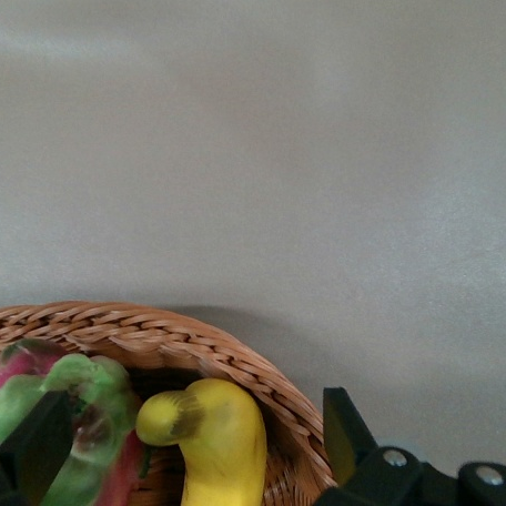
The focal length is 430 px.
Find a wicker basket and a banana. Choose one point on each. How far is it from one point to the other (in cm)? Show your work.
Wicker basket: at (168, 350), depth ≈ 20.2 cm
Banana: at (212, 417), depth ≈ 18.3 cm
Gap in the image plane ≈ 3.2 cm
Depth gap = 20.2 - 18.3 = 1.9 cm
Straight-line distance = sqrt(gap in the image plane^2 + depth gap^2) = sqrt(3.2^2 + 1.9^2) = 3.7 cm
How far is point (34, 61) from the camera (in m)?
0.296
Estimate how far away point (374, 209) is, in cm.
25.7
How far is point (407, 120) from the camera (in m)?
0.260
